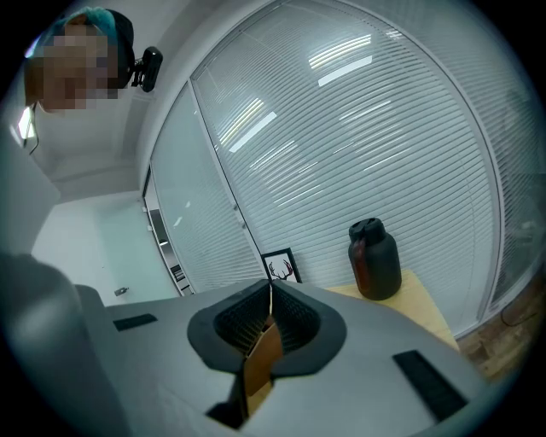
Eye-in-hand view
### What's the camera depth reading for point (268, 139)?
483 millimeters

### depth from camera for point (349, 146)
361 millimeters

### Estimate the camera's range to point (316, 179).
437 millimeters

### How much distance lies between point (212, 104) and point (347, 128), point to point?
746 millimeters

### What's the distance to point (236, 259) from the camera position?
700 millimeters

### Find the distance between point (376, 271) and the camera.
257 millimeters

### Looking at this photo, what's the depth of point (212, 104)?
576 millimeters

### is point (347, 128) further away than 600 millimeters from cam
No

